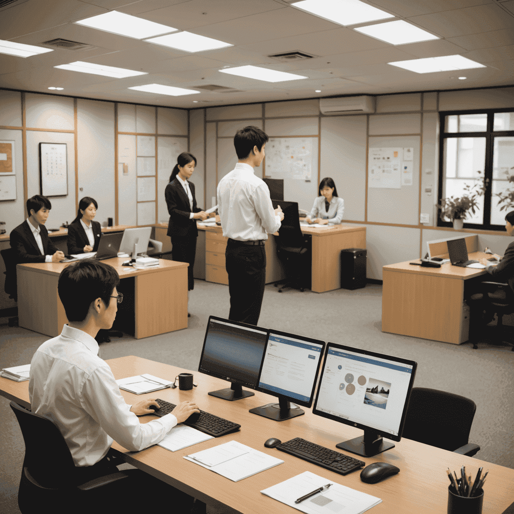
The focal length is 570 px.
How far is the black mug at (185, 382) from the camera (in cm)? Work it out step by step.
Edge pixels: (185, 372), (185, 390)
True size ≈ 8.4 cm
Apparent size = 390 − 372 = 18 px
Depth = focal length × true size / apparent size = 570 × 8.4 / 18 = 266.0 cm
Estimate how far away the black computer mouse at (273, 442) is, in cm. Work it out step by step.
Edge pixels: (263, 445), (280, 441)
True size ≈ 6.5 cm
Apparent size = √((280 − 263)² + (445 − 441)²) = 17 px
Depth = focal length × true size / apparent size = 570 × 6.5 / 17 = 217.9 cm
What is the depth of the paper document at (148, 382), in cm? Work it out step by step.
Edge pixels: (116, 380), (173, 384)
True size ≈ 28.0 cm
Apparent size = √((173 − 116)² + (384 − 380)²) = 57 px
Depth = focal length × true size / apparent size = 570 × 28.0 / 57 = 280.0 cm
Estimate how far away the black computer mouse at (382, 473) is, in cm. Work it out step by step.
Edge pixels: (361, 480), (394, 465)
True size ≈ 12.2 cm
Apparent size = √((394 − 361)² + (480 − 465)²) = 36 px
Depth = focal length × true size / apparent size = 570 × 12.2 / 36 = 193.2 cm
